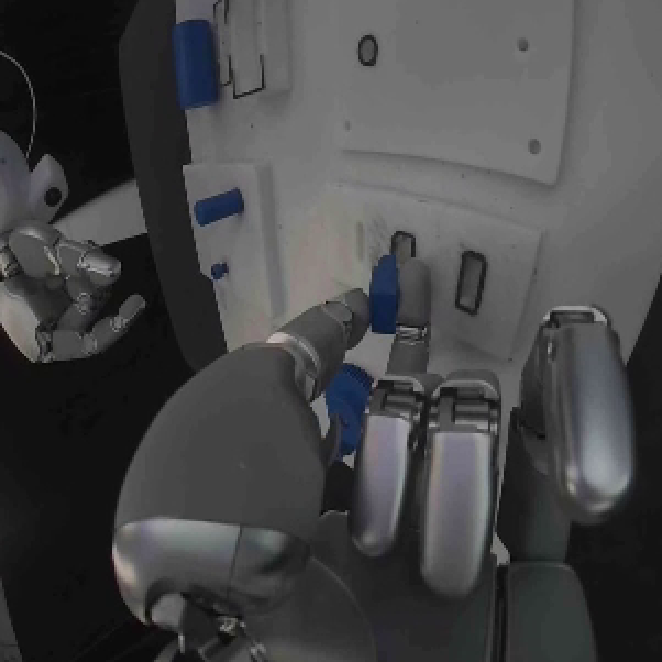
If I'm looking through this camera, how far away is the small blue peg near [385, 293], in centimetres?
12.8 cm
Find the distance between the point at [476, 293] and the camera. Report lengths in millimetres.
127 mm
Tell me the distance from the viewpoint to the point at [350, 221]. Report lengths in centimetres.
16.5 cm
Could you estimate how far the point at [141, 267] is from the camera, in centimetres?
126.8 cm
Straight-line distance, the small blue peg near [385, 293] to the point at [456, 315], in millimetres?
39 mm
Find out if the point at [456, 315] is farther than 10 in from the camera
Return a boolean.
False
